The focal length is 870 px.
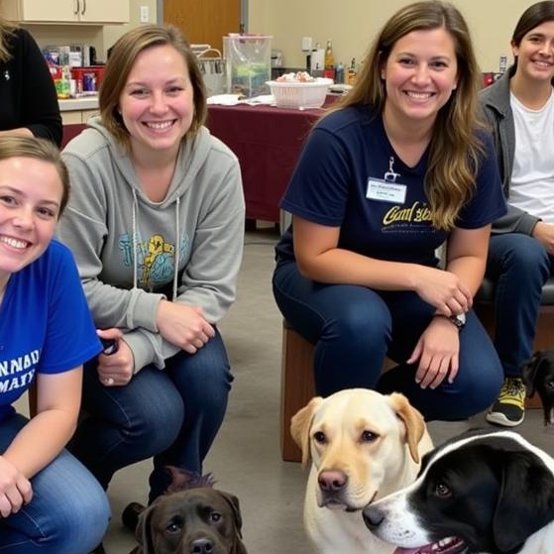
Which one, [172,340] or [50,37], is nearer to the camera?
[172,340]

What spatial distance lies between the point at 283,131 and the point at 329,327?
2.29 metres

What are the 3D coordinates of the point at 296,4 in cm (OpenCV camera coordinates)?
(16, -226, 747)

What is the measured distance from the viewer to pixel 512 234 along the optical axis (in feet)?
8.73

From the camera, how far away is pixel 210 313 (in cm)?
200

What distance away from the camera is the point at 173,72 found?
182cm

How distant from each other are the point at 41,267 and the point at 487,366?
3.74ft

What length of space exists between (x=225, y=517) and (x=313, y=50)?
20.5 feet

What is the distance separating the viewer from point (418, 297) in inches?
87.4

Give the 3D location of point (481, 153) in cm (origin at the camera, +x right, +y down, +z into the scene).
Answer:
(51, -31, 220)

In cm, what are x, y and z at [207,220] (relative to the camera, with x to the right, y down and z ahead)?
(-16, -13, 203)

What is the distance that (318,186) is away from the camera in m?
2.15

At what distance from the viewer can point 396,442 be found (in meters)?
1.57

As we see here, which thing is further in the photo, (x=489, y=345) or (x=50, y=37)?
(x=50, y=37)

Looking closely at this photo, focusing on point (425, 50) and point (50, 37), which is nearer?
point (425, 50)

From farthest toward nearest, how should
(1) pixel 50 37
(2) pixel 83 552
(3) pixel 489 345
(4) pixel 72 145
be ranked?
(1) pixel 50 37 → (3) pixel 489 345 → (4) pixel 72 145 → (2) pixel 83 552

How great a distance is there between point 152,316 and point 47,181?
0.49 meters

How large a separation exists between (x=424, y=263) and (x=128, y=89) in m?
0.95

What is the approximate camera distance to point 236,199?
206cm

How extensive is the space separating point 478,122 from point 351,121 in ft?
1.02

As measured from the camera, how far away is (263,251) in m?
5.23

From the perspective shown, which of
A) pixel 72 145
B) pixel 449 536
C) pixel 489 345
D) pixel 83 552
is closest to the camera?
pixel 449 536

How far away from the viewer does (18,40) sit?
252cm
